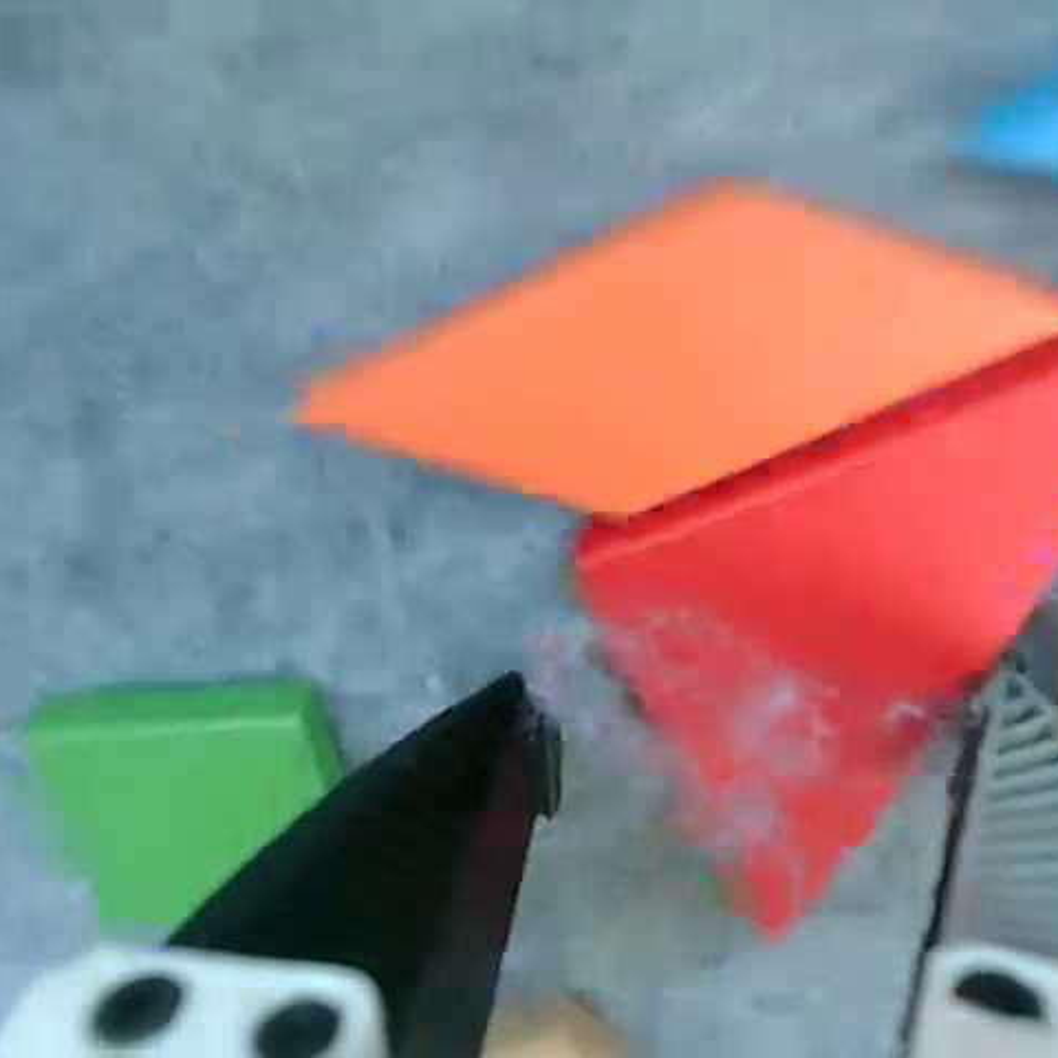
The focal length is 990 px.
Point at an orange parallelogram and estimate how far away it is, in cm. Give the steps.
Position in the image: (706, 344)
Edges: (630, 219), (737, 471)
Apparent span = √((737 − 630)² + (471 − 219)²) = 274 px
True span ≈ 2.6 cm
Depth = focal length × true span / apparent span = 990 × 2.6 / 274 = 9.4 cm
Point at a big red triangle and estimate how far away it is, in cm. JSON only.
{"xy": [880, 583], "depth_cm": 10.6}
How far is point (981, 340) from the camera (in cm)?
8.8
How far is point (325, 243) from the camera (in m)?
0.092
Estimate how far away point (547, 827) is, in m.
0.131
